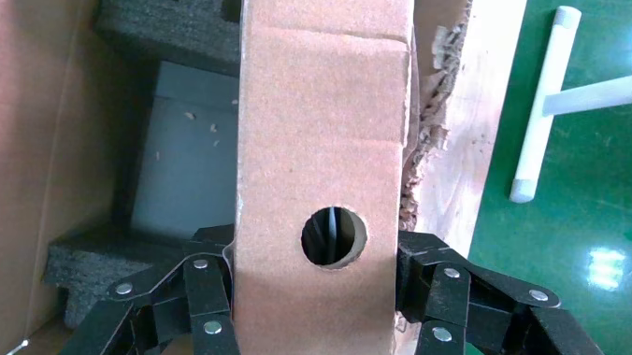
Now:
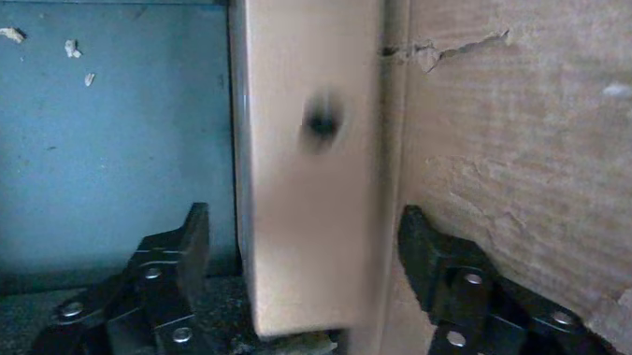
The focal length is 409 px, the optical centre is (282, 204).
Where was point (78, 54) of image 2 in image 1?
[215, 131]
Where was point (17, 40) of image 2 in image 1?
[191, 119]
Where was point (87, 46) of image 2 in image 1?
[221, 128]
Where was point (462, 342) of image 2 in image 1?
on the gripper
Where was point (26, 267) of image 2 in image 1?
[150, 227]
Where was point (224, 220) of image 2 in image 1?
hidden
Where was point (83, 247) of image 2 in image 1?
[182, 224]
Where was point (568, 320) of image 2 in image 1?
on the gripper
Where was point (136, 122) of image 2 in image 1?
[230, 168]
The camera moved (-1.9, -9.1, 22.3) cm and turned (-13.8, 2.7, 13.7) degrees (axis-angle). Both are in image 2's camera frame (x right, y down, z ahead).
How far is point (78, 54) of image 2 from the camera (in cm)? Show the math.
In image 1: (215, 131)
Lens distortion: small
Without the rotation = (215, 131) rotated by (13.8, -2.7, -13.7) degrees = (160, 45)
Disparity in x = 160 - 78 = 82 px
Pixels from centre = 160 - 282 = -122 px
Depth = (focal length * move right - pixels from centre * move ahead) / disparity = (409 * (-1.9) - (-122) * 22.3) / 82 = (-777.1 - (-2720.6)) / 82 = 1943.5 / 82 = 23.7 cm
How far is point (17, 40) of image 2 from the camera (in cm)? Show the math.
In image 1: (191, 119)
Lens distortion: small
Without the rotation = (191, 119) rotated by (13.8, -2.7, -13.7) degrees = (131, 37)
Disparity in x = 131 - 17 = 114 px
Pixels from centre = 131 - 282 = -151 px
Depth = (focal length * move right - pixels from centre * move ahead) / disparity = (409 * (-1.9) - (-151) * 22.3) / 114 = (-777.1 - (-3367.3)) / 114 = 2590.2 / 114 = 22.7 cm
